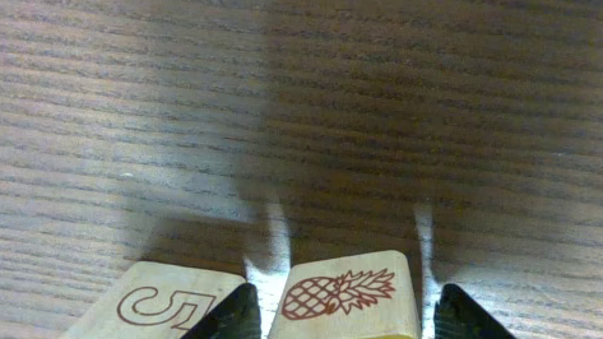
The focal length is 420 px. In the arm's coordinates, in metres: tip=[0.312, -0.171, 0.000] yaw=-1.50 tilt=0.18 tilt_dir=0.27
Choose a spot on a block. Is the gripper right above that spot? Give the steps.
Block: at (344, 338)
Going straight down, the gripper lands at: (339, 308)
Offset right in the picture ≈ 0.002 m
Offset up in the picture ≈ 0.007 m (measured parallel to the ground, though from here the point appears below the landing spot)
Picture right, in the arm's axes = (cos(yaw), sin(yaw)) = (cos(-1.50), sin(-1.50)) = (0.071, -0.997)
Picture up, in the arm's axes = (-sin(yaw), cos(yaw)) = (0.997, 0.071)
Move = offset right × picture right + offset up × picture up = 0.002 × (0.071, -0.997) + 0.007 × (0.997, 0.071) = (0.007, -0.001) m
Target = tip + move = (0.312, -0.171) + (0.007, -0.001) = (0.319, -0.172) m
Distance to move = √(0.007² + (-0.001)²) = 0.007 m
Lined up (within 0.02 m)? 0.007 < 0.02, so yes
